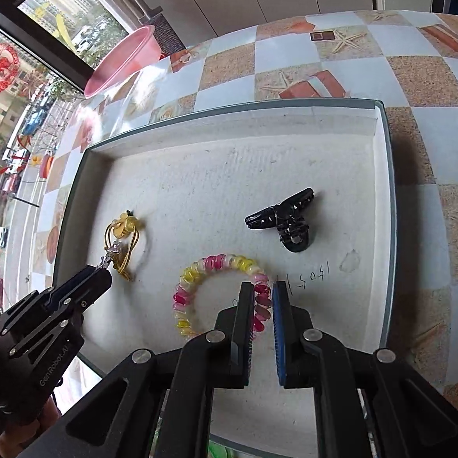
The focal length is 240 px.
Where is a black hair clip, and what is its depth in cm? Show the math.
Pixel: (286, 217)
Endpoints: (278, 204), (300, 251)
Size in the image = √((300 − 278)² + (251 − 204)²) = 52 px
True size ≈ 3.0 cm
Distance = focal length × true size / size in the image = 240 × 3.0 / 52 = 13.8 cm
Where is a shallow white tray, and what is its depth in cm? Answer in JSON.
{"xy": [190, 175], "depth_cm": 18.4}
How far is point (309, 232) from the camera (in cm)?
14.3
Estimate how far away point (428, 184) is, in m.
0.13
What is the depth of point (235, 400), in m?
0.13
